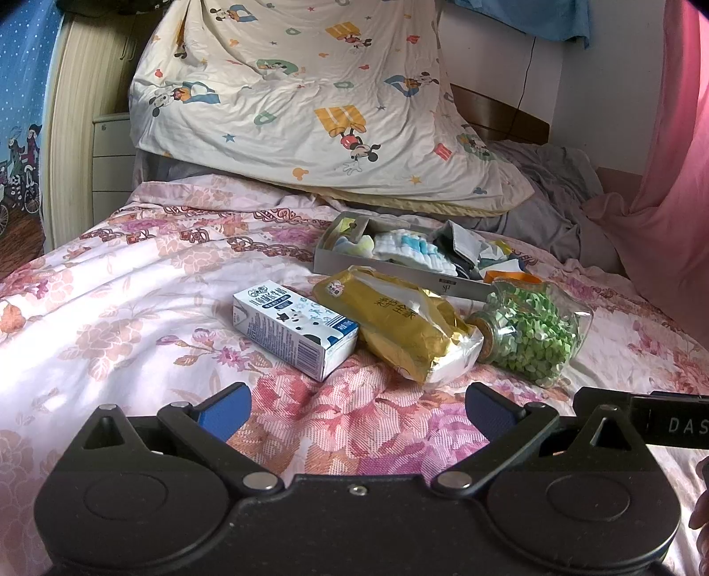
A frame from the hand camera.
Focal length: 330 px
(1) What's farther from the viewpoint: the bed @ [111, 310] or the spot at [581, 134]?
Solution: spot at [581, 134]
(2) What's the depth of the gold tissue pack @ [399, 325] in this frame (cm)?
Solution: 28.5
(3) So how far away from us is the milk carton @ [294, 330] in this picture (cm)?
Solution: 27.4
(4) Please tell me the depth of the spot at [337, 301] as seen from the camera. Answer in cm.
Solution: 32.4
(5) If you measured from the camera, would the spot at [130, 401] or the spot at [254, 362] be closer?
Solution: spot at [130, 401]
